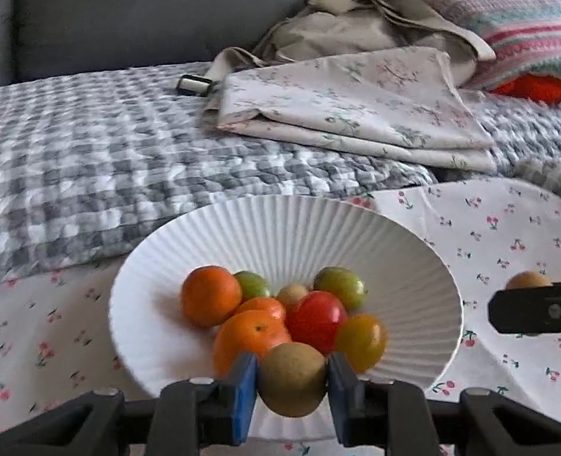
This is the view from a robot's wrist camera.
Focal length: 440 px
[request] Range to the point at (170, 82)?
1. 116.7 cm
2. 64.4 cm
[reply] 2
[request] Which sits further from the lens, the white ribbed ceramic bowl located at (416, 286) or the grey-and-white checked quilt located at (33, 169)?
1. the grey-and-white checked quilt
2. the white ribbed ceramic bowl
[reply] 1
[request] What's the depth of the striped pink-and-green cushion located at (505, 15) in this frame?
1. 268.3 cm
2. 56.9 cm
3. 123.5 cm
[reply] 2
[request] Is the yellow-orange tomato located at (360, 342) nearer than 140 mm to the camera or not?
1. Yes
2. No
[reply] 2
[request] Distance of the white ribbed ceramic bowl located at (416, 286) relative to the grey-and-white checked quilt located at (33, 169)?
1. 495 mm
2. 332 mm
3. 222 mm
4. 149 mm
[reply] 2
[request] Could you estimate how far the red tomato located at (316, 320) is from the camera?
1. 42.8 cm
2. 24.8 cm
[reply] 2
